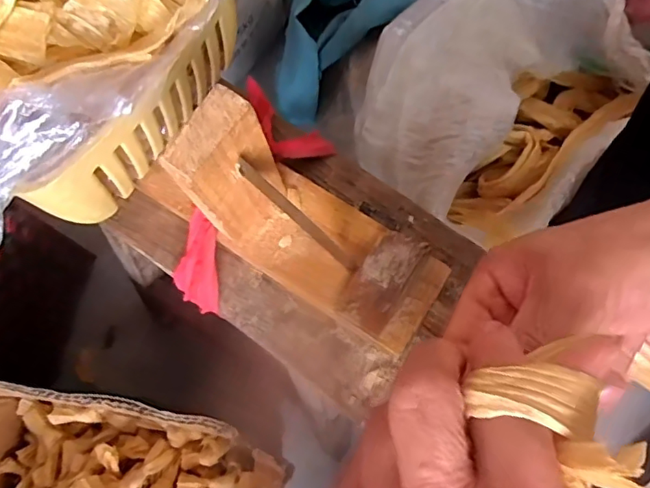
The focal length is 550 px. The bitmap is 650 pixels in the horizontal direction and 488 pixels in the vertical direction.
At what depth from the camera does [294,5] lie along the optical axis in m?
0.659

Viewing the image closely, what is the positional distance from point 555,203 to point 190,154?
334 millimetres

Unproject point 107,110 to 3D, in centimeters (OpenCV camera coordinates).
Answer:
(-9.8, -6.0, 24.6)

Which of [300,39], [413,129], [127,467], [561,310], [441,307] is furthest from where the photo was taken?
[300,39]

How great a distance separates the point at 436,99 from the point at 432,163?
0.187 feet

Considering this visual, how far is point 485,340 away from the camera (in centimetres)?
18.8

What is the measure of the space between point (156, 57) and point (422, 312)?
0.614ft

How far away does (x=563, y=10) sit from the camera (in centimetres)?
53.2

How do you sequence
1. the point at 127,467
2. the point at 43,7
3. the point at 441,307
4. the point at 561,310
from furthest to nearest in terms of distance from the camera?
the point at 127,467, the point at 441,307, the point at 43,7, the point at 561,310

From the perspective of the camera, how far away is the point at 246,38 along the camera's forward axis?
2.161ft

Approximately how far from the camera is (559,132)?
578mm

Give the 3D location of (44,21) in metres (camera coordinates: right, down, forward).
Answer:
(-0.127, -0.101, 0.248)

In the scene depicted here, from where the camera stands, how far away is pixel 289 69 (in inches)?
25.14

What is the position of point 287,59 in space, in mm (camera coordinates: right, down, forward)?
(-43, -214, 635)

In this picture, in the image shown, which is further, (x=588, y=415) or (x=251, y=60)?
(x=251, y=60)

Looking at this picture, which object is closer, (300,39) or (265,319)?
(265,319)

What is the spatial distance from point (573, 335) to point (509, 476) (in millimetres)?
67

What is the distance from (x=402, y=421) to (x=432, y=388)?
0.043 ft

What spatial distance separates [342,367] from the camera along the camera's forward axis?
31.9 cm

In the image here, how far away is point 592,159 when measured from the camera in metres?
0.451

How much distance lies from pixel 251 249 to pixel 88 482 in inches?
12.52

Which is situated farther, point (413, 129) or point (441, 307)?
point (413, 129)

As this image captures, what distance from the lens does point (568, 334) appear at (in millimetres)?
196
